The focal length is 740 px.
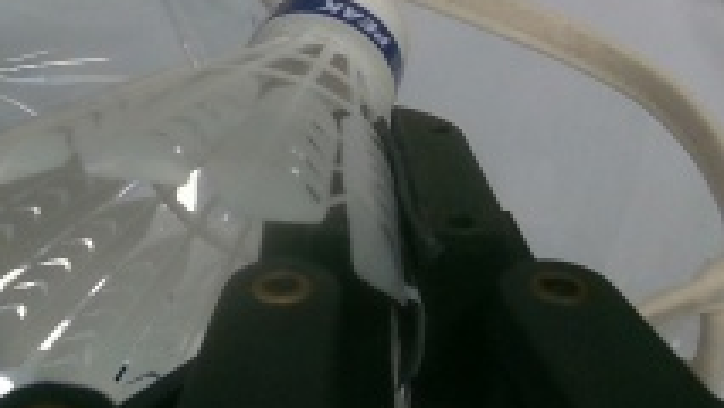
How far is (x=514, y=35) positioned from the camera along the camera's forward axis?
18.6 cm

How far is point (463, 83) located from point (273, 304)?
0.999 ft

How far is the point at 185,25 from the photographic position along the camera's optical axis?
12.66 inches

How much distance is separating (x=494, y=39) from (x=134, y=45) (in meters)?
0.179

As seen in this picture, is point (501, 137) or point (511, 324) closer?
point (511, 324)

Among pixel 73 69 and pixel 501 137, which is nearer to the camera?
pixel 73 69

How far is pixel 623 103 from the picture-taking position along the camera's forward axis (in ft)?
1.285

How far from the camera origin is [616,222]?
372 millimetres

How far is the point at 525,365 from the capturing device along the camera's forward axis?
7.1cm

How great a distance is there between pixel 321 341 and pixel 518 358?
1.9cm

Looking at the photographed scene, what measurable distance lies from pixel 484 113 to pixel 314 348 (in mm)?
308

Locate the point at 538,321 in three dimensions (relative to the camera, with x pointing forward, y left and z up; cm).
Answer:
(7.2, -1.6, -1.1)

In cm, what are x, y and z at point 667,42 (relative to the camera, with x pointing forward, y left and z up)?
(41.3, -16.8, 9.0)

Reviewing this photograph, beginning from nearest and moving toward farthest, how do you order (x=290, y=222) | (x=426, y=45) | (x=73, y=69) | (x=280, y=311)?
(x=280, y=311) < (x=290, y=222) < (x=73, y=69) < (x=426, y=45)

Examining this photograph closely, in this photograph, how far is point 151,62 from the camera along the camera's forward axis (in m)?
0.315

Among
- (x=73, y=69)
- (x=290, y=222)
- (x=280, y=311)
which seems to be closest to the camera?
(x=280, y=311)

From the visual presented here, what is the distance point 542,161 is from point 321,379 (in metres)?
0.319

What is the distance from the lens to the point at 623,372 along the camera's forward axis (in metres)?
0.066

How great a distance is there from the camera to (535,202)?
0.360 m

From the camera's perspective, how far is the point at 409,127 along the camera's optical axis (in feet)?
0.395

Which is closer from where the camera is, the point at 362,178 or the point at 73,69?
the point at 362,178

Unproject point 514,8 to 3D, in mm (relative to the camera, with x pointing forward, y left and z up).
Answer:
(183, -38, 49)
